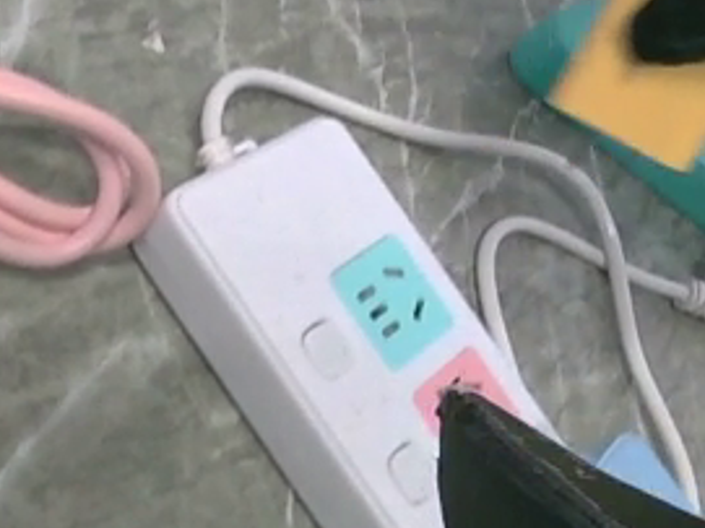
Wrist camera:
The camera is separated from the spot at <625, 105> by 289 mm.
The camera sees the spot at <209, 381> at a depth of 295 mm.
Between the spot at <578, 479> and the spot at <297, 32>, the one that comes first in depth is the spot at <578, 479>.
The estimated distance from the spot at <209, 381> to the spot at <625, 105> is 139 mm.
